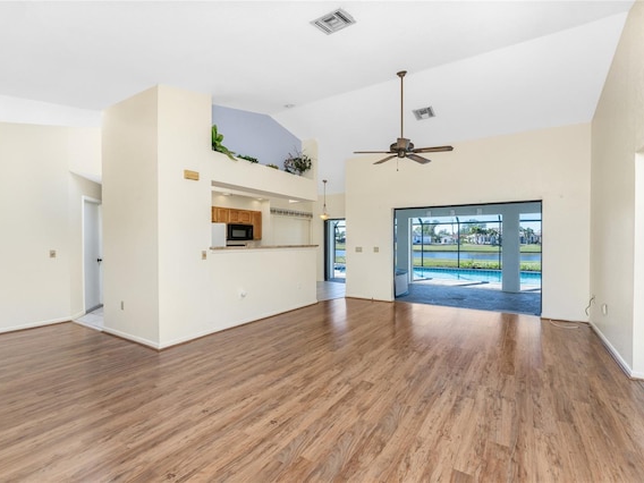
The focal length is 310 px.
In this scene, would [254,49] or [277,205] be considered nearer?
[254,49]

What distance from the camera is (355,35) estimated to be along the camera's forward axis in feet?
10.5

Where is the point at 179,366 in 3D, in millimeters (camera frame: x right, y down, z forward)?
(-1452, 1285, 3217)

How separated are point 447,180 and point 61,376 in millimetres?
6171

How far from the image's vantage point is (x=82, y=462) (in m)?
1.85

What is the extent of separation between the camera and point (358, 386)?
8.98 ft

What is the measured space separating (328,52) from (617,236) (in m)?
3.82

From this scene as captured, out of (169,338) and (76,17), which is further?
(169,338)

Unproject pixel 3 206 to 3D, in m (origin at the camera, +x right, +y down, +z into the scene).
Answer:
(-4.54, -0.49, 4.58)

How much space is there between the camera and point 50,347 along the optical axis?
12.8ft

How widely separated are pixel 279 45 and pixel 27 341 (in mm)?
4836

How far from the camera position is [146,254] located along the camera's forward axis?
12.8 feet

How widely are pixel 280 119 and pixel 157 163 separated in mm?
2975

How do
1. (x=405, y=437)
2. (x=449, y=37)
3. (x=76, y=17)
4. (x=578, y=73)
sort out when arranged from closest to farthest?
(x=405, y=437), (x=76, y=17), (x=449, y=37), (x=578, y=73)

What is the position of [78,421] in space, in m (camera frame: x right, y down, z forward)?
(-1.74, 1.29, 2.28)

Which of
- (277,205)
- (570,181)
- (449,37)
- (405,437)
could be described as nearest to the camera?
(405,437)

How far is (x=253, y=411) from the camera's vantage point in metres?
2.36

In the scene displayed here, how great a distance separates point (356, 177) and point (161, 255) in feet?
14.7

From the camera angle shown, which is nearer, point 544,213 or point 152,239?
point 152,239

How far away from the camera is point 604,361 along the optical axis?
10.4 feet

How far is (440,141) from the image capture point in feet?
19.0

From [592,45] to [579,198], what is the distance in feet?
7.38

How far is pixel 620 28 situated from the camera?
3.21m
